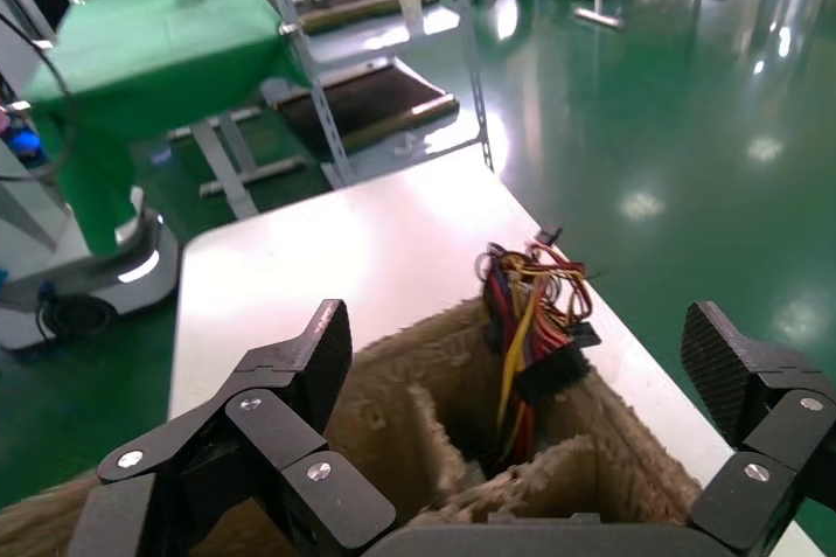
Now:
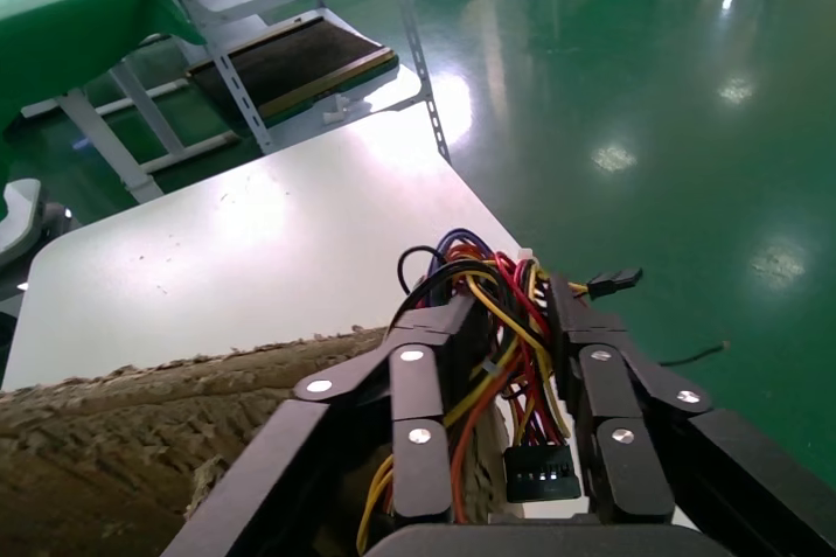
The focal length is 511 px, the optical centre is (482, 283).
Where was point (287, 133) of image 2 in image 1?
[363, 164]
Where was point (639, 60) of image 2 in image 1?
[671, 116]
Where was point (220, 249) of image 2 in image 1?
[334, 251]
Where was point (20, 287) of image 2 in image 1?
[120, 278]
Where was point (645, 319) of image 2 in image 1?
[665, 346]
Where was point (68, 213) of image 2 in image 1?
[160, 218]
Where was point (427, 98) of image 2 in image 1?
[483, 141]
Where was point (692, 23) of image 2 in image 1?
[723, 86]
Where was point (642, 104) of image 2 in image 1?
[672, 156]
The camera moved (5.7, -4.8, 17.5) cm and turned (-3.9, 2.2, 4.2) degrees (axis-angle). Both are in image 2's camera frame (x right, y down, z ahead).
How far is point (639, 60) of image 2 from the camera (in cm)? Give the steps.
Same point in image 1: (671, 116)
Lens distortion: small
Without the rotation = (671, 116) rotated by (3.9, -2.2, -4.2) degrees = (639, 66)
Parallax in y = 66 - 60 = 6 px, too small to triangulate
Depth ≈ 218.0 cm
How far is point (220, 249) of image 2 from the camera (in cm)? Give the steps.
Same point in image 1: (334, 251)
Lens distortion: small
Without the rotation = (334, 251) rotated by (3.9, -2.2, -4.2) degrees = (308, 227)
Parallax in x = 308 - 220 = 88 px
Pixels from centre = 308 - 482 = -174 px
Depth = (focal length * move right - pixels from centre * move ahead) / parallax = (511 * 5.7 - (-174) * 17.5) / 88 = (2912.7 - (-3045)) / 88 = 5957.7 / 88 = 67.7 cm
